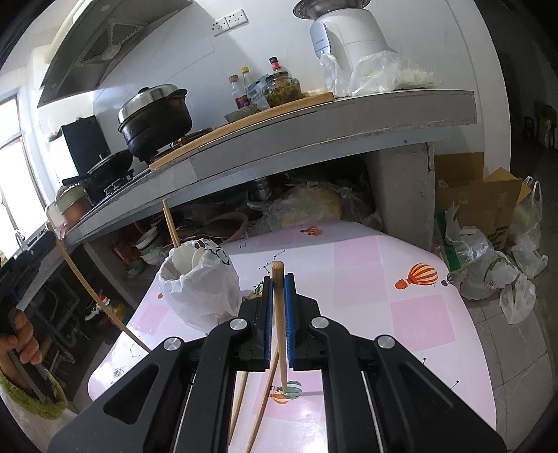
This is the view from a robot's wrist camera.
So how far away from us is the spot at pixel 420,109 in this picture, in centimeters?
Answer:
27.0 centimeters
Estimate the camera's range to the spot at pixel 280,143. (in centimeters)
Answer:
36.3 centimeters
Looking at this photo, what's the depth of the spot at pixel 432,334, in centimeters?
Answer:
22.5 centimeters
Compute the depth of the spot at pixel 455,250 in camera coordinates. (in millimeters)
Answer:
481 millimeters
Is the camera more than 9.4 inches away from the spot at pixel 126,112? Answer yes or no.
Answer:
yes
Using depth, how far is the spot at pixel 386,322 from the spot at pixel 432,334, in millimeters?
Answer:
81 millimeters
